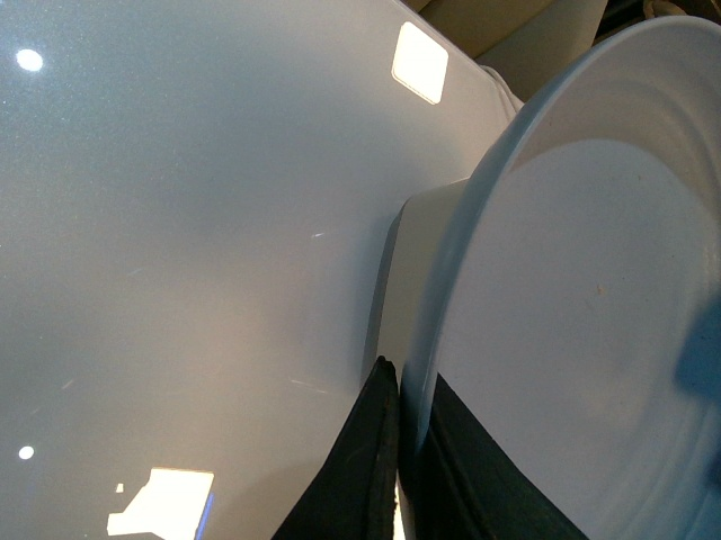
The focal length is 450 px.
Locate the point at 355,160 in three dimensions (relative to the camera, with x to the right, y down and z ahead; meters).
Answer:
(-0.005, -0.127, 0.492)

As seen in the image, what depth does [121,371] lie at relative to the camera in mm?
342

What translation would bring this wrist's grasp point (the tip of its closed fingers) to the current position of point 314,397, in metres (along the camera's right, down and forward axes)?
(-0.052, 0.096, 0.332)

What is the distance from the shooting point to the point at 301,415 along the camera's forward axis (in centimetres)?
42.3

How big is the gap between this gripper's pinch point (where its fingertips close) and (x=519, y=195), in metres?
0.060

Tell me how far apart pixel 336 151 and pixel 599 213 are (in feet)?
1.205

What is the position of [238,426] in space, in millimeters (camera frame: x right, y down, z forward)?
(-105, 131, 388)

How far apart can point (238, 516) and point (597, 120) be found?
39.4cm

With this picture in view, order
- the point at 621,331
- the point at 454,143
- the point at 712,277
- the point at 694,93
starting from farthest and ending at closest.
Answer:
1. the point at 454,143
2. the point at 712,277
3. the point at 621,331
4. the point at 694,93

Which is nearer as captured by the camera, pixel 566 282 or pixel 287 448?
pixel 566 282

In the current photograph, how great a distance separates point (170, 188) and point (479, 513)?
0.377 m

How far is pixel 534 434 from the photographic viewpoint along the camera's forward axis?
0.459ft

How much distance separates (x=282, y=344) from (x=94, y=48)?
0.289 meters

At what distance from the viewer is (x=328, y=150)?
474 mm

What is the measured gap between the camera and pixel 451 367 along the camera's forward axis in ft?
0.381

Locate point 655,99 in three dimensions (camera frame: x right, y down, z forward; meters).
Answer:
(0.091, -0.055, 0.137)

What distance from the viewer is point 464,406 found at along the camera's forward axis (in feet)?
0.265

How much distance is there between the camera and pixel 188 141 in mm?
390

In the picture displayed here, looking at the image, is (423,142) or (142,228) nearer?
(142,228)

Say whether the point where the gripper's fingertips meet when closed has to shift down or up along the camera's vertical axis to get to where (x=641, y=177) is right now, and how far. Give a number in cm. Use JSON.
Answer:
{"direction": "up", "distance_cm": 5.6}

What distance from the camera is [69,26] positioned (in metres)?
0.346

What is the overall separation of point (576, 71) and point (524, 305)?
2.48 inches

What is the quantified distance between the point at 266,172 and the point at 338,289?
0.443 feet

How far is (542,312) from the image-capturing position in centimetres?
13.4

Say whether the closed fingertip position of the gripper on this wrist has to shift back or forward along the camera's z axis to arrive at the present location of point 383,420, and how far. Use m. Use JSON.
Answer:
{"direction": "back", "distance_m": 0.024}

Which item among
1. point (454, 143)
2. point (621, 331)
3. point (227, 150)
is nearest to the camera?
point (621, 331)

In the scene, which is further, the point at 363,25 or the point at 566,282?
the point at 363,25
